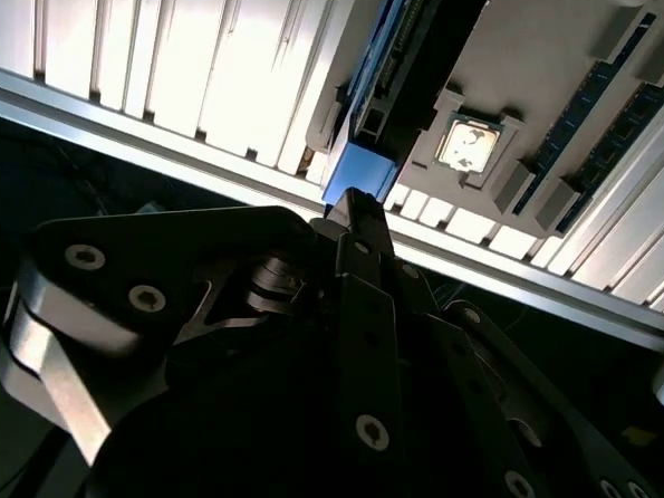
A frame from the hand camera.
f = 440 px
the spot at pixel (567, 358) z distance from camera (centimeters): 152.6
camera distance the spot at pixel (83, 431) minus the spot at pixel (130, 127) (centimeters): -25.5
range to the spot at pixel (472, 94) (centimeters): 29.6
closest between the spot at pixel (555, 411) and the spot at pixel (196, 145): spot at pixel (555, 411)
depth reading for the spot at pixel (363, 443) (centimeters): 6.3
